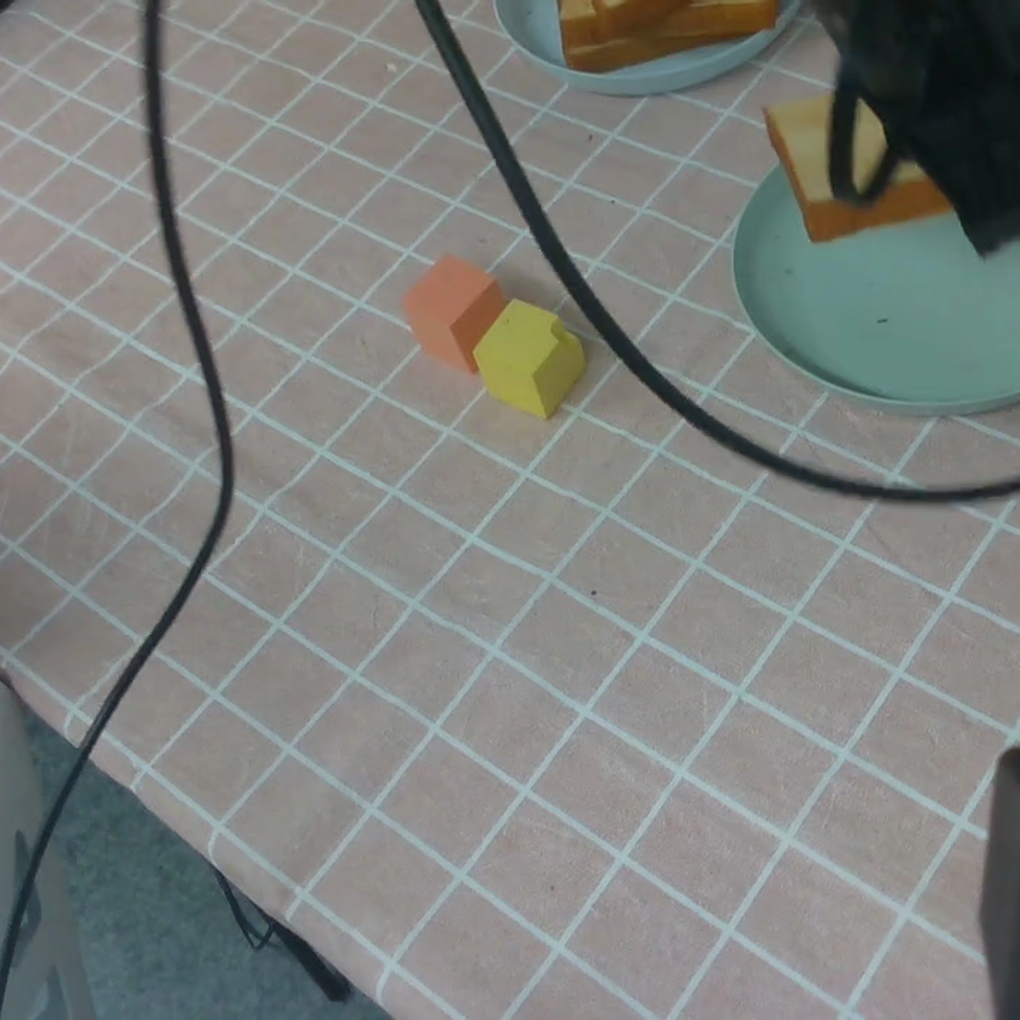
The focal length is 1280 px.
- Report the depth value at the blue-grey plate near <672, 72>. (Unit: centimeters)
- Somewhere near 70.0 cm.
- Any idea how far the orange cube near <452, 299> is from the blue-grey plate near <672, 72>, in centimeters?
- Estimated: 20.5 cm.
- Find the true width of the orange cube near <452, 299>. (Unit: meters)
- Around 0.042 m, I'd say.
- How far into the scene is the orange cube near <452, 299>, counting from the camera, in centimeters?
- 59.8 cm from the camera.
